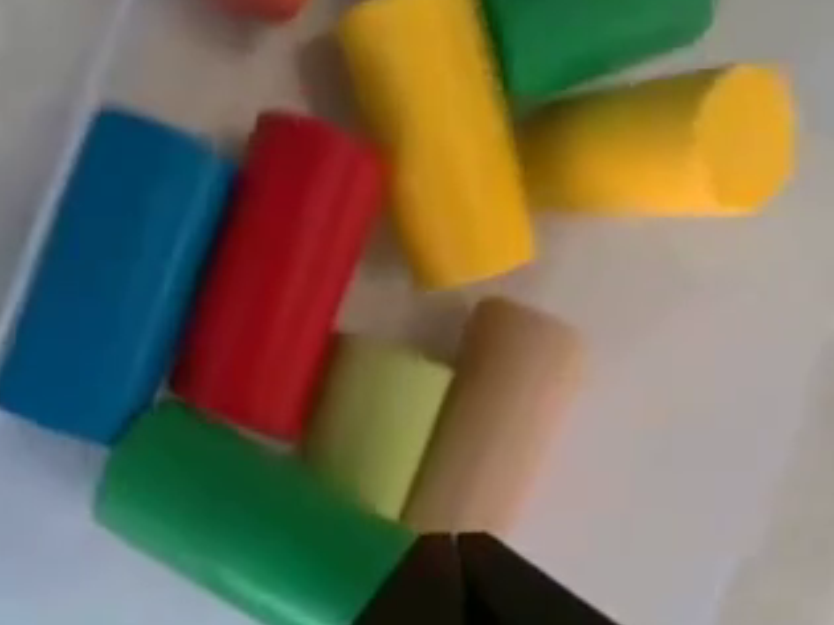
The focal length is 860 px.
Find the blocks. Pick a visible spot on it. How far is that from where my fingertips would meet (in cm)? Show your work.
Where the fingertips would meet: pixel (452, 589), depth ~ 10.9 cm
Blocks: pixel (284, 268), depth ~ 16.9 cm
Forward = object depth - fingertip depth = 16.9 - 10.9 = 6.0 cm
Right of the fingertips ~ -2.7 cm
Down from the fingertips ~ -5.3 cm
Total distance = sqrt(forward**2 + right**2 + down**2) = sqrt(6.0**2 + (-2.7)**2 + (-5.3)**2) = 8.4 cm
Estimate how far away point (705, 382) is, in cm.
26.5
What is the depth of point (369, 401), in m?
0.19
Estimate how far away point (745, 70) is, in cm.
16.7
